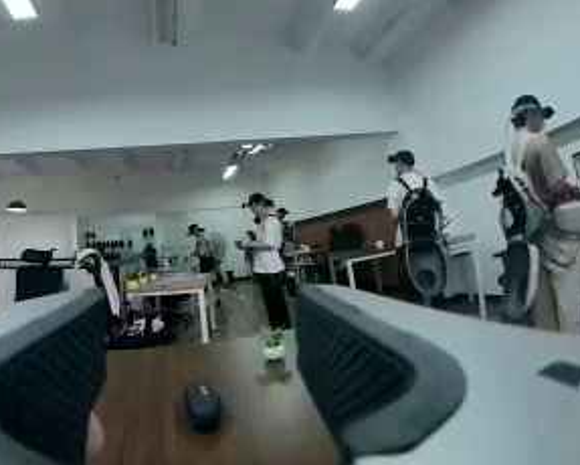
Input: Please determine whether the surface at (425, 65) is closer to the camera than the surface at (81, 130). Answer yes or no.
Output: no
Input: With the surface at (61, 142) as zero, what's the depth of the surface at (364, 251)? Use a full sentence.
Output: The additional distance from the camera to the surface at (364, 251), beyond the surface at (61, 142), is 2.19 m.
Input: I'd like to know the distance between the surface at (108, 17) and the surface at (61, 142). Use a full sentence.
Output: The actual distance between the surface at (108, 17) and the surface at (61, 142) is close to 1.48 m.
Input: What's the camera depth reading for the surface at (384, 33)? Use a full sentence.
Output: The camera sees the surface at (384, 33) at a depth of 3.10 m.
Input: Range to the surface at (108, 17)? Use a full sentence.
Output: Looking through the camera, the surface at (108, 17) is about 2.24 m away.
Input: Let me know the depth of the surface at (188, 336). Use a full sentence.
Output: The surface at (188, 336) sits 3.70 m from the camera.
